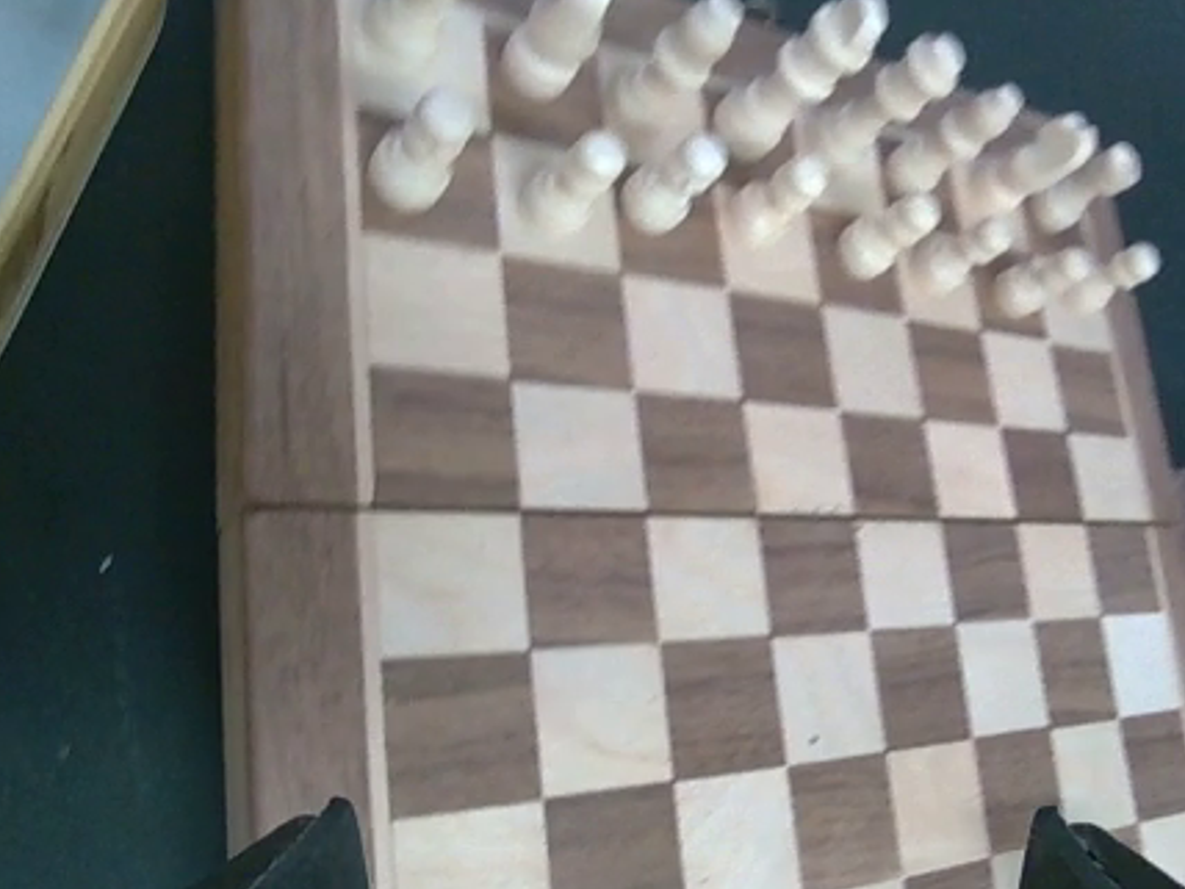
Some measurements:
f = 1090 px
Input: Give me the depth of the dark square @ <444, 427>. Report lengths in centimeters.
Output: 22.3
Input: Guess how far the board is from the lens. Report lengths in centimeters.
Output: 24.7
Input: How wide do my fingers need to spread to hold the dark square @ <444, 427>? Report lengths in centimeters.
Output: 2.9
